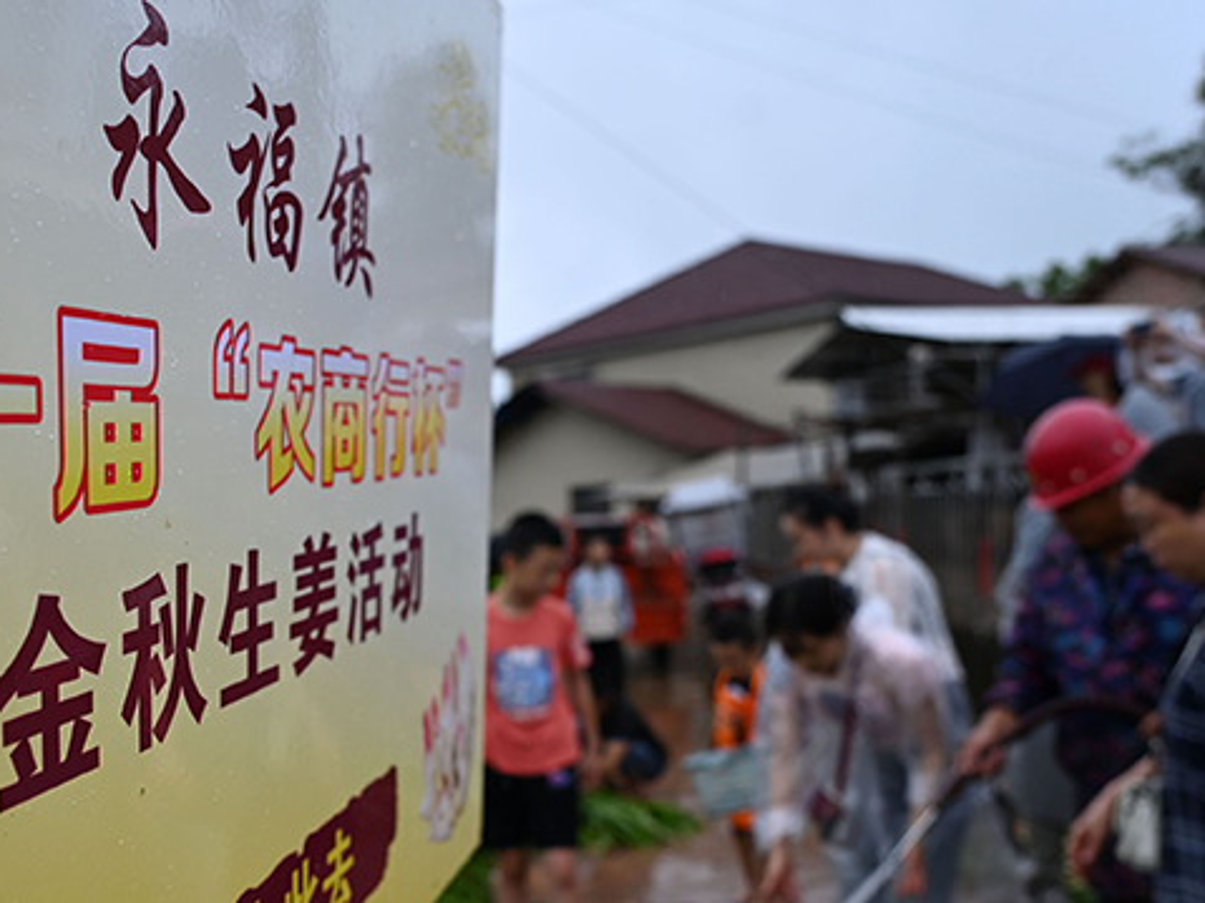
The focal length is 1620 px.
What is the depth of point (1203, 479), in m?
3.075
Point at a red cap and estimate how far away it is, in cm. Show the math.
Position in the image: (1080, 451)
Edges: (1030, 474), (1130, 428)
Apparent size = √((1130 − 1030)² + (474 − 428)²) = 110 px
Actual size ≈ 25.8 cm
Distance from the camera = focal length × actual size / apparent size = 1620 × 25.8 / 110 = 380.0 cm
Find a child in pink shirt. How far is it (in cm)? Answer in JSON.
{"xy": [539, 765], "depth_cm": 468.3}
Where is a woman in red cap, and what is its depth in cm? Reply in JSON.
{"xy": [1100, 657], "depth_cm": 393.2}
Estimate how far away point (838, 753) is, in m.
4.378
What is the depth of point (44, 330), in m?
1.721
